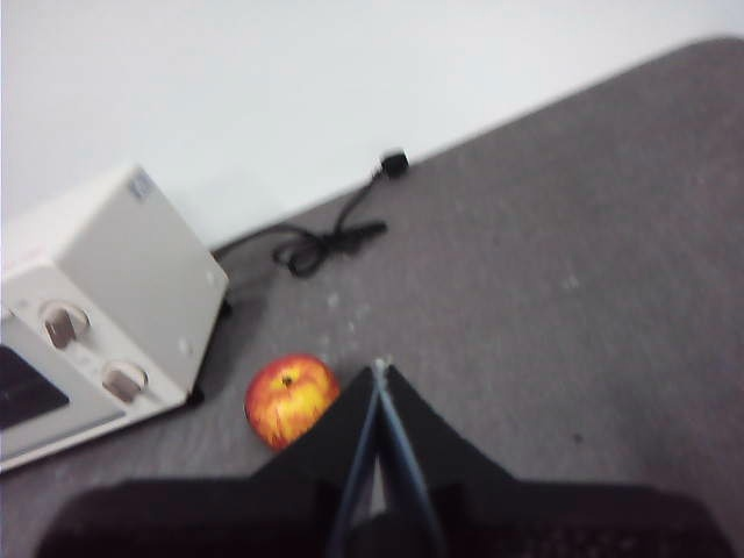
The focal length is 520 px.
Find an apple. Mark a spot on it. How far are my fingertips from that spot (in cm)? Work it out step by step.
Where the fingertips would meet: at (380, 378), depth ~ 13.4 cm
Apple: at (293, 390), depth ~ 38.7 cm
Ahead = object depth - fingertip depth = 38.7 - 13.4 = 25.3 cm
Right of the fingertips ~ -6.5 cm
Down from the fingertips ~ 5.8 cm
Straight-line distance = sqrt(ahead**2 + right**2 + down**2) = sqrt(25.3**2 + (-6.5)**2 + 5.8**2) = 26.8 cm
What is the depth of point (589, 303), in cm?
41.0
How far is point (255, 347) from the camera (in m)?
0.562
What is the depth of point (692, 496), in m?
0.279
